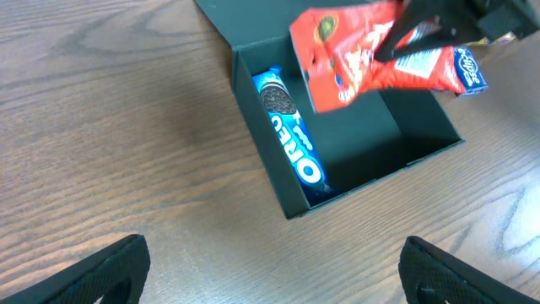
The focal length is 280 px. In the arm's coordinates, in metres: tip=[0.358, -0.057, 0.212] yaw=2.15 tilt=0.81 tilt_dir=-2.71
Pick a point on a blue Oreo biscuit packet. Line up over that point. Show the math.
Blue Oreo biscuit packet: pixel (289, 127)
Going straight down, the gripper lands at: (239, 250)
Offset right in the picture ≈ 0.047 m
Offset up in the picture ≈ 0.130 m
Picture right, in the arm's axes = (cos(yaw), sin(yaw)) = (cos(2.15), sin(2.15)) = (-0.547, 0.837)
Picture up, in the arm's axes = (-sin(yaw), cos(yaw)) = (-0.837, -0.547)
Move = offset right × picture right + offset up × picture up = 0.047 × (-0.547, 0.837) + 0.130 × (-0.837, -0.547) = (-0.135, -0.032) m
Target = tip + move = (0.358, -0.057) + (-0.135, -0.032) = (0.223, -0.089) m
Distance to move = √((-0.135)² + (-0.032)²) = 0.139 m
Already lined up (within 0.02 m)? 0.139 ≥ 0.02, so no
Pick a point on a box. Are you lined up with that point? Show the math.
Box: pixel (380, 135)
Going straight down, the gripper lands at: (239, 250)
Offset right in the picture ≈ 0.183 m
Offset up in the picture ≈ 0.149 m
Picture right, in the arm's axes = (cos(yaw), sin(yaw)) = (cos(2.15), sin(2.15)) = (-0.547, 0.837)
Picture up, in the arm's axes = (-sin(yaw), cos(yaw)) = (-0.837, -0.547)
Move = offset right × picture right + offset up × picture up = 0.183 × (-0.547, 0.837) + 0.149 × (-0.837, -0.547) = (-0.225, 0.072) m
Target = tip + move = (0.358, -0.057) + (-0.225, 0.072) = (0.133, 0.015) m
Distance to move = √((-0.225)² + 0.072²) = 0.236 m
Lined up (within 0.02 m)? 0.236 ≥ 0.02, so no
